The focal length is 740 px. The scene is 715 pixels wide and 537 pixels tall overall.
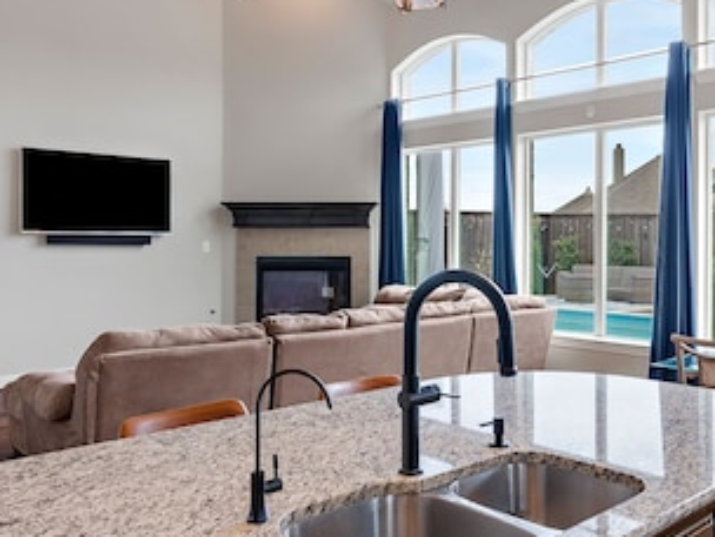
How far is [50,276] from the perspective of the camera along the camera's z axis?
7.71 metres

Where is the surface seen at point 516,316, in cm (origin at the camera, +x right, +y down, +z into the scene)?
(124, 37, 558)

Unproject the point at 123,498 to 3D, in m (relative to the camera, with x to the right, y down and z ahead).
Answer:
(-0.43, 0.43, 1.51)

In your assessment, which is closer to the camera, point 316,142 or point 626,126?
point 626,126

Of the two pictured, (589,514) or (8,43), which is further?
(8,43)

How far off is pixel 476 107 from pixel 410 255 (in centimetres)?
185

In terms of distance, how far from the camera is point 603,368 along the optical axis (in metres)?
6.33

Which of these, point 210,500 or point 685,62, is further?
point 685,62

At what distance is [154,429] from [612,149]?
17.1ft

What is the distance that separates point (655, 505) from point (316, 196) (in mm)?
7608

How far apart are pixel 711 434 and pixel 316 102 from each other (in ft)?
24.4

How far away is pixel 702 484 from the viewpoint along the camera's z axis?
141 cm

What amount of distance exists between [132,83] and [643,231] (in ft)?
17.9

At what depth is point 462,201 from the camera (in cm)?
797

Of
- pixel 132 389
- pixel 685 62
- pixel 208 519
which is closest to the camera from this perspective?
pixel 208 519

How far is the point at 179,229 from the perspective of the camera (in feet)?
28.0

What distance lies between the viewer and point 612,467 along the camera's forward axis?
1535mm

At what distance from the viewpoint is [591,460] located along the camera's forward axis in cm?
159

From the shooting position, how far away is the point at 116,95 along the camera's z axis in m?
8.07

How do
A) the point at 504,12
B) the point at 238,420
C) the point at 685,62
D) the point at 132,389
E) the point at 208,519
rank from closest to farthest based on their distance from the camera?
the point at 208,519
the point at 238,420
the point at 132,389
the point at 685,62
the point at 504,12

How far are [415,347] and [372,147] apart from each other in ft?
24.1

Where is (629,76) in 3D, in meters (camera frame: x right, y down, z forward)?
(2.40, -1.69, 6.17)

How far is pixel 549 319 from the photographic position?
231 inches
